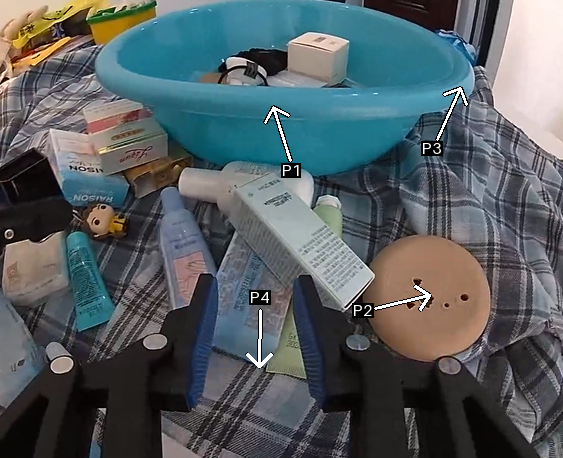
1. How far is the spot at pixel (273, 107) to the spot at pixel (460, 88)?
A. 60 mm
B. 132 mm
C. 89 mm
B. 132 mm
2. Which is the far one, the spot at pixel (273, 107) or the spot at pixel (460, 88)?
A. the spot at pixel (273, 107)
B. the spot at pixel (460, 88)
B. the spot at pixel (460, 88)
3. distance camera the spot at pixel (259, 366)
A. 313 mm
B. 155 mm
B. 155 mm
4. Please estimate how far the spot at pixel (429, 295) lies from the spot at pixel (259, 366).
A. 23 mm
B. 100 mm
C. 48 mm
B. 100 mm
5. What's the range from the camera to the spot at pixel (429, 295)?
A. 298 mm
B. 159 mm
B. 159 mm
